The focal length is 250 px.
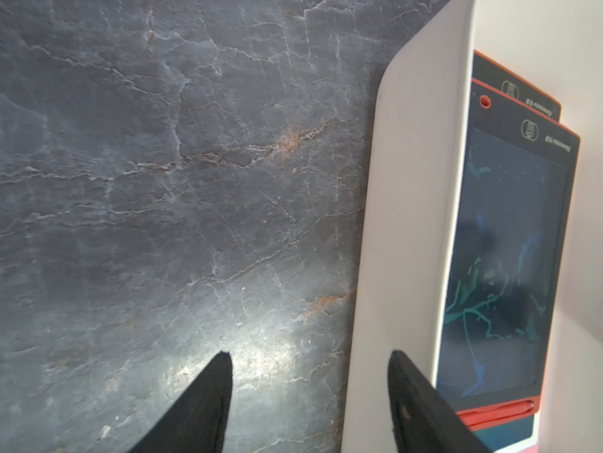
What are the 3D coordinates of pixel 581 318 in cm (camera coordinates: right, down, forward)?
(24.2, 7.4, 21.7)

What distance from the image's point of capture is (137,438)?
0.14 metres

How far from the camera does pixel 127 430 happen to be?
134mm

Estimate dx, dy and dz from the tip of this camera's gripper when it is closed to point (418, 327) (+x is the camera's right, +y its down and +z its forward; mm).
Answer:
(51, -7, 18)

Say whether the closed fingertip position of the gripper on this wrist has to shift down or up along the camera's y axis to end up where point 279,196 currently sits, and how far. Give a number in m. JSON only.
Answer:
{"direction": "up", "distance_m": 0.067}

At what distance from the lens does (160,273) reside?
5.33 inches

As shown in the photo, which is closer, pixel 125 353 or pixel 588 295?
pixel 125 353

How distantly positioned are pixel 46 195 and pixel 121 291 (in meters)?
0.05

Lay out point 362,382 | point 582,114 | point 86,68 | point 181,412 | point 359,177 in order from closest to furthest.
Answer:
point 181,412
point 86,68
point 362,382
point 359,177
point 582,114

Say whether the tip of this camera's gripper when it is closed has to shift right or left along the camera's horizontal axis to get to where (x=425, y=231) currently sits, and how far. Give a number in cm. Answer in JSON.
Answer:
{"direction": "right", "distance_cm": 5.5}

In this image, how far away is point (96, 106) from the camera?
0.397ft

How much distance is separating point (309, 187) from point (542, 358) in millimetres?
238

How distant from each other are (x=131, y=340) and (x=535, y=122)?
29.7 cm

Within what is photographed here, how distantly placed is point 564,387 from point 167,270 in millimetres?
337

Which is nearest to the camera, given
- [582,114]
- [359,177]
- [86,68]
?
[86,68]

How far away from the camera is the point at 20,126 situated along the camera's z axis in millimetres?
112

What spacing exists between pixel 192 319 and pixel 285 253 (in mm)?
63

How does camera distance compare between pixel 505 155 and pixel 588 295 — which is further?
pixel 588 295

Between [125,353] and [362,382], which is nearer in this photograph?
[125,353]

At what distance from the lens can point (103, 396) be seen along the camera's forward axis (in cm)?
12.9

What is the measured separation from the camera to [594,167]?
8.18 inches

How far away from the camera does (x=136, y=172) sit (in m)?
0.13

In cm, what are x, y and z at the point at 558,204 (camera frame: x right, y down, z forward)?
(20.9, -1.7, 20.4)

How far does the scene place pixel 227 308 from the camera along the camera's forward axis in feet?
0.49

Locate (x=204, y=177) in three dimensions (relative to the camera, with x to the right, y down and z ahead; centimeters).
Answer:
(-5.3, -2.5, 14.0)

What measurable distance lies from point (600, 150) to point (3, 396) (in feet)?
1.35

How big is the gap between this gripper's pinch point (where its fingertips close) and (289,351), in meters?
0.07
